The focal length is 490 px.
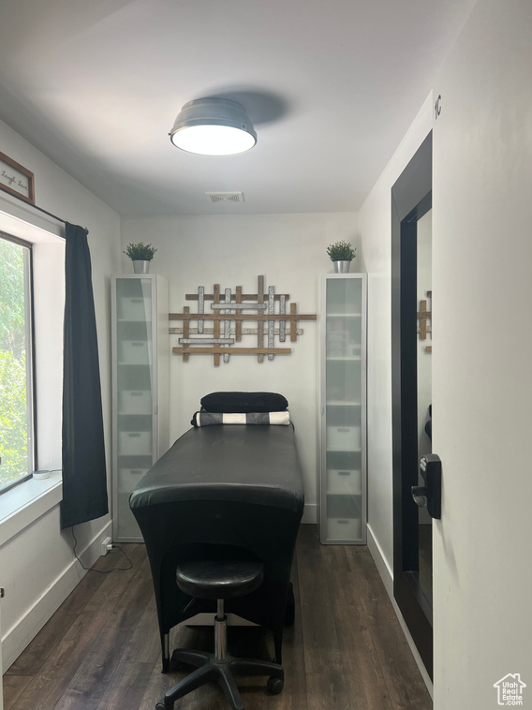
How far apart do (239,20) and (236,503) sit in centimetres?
171

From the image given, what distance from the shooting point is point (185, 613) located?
228 centimetres

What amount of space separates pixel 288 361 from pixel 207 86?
2.36 meters

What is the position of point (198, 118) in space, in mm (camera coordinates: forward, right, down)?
(1997, -278, -968)

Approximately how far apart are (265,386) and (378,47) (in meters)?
2.69

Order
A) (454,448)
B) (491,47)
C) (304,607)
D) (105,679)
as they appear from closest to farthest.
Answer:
(491,47) → (454,448) → (105,679) → (304,607)

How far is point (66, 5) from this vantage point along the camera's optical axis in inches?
56.9

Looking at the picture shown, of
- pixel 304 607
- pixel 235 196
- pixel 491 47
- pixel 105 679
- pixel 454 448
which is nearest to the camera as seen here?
pixel 491 47

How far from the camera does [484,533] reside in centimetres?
96

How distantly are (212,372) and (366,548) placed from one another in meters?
1.78

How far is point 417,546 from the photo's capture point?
8.21ft

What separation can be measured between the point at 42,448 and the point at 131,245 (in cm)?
163

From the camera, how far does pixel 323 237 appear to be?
396cm

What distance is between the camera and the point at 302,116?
2.21 metres

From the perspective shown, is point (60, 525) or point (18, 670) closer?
point (18, 670)

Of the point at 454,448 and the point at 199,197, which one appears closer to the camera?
the point at 454,448

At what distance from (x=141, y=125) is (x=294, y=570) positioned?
108 inches

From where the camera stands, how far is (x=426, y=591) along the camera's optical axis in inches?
91.8

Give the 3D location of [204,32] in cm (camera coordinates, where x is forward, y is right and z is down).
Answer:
(158, -20, -105)

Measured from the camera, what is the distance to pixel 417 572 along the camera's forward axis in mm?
2490

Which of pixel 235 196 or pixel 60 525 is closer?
pixel 60 525

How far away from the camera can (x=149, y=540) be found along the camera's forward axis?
204 cm

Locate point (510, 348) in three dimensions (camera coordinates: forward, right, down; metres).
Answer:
(0.87, 0.44, -0.01)
